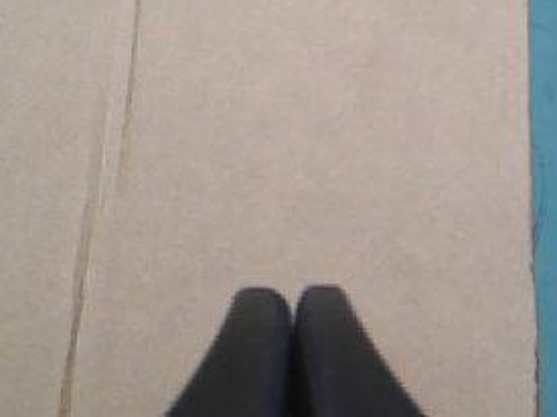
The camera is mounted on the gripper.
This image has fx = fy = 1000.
the spot at pixel [39, 209] camera range (inches) ... 9
estimated 3D distance, the spot at pixel [51, 282] to the spot at pixel [343, 276] (inches) ... 3
the spot at pixel [343, 276] z distance from camera (inches) ... 9
the spot at pixel [321, 266] depth (from camera) (inches) ... 9
depth reading for the spot at pixel [420, 320] (inches) ... 9
the spot at pixel [130, 126] range from camera (inches) ... 9
the spot at pixel [391, 337] z distance from camera (inches) ... 9
d(the spot at pixel [391, 337], the spot at pixel [130, 126]) (inches) ... 3
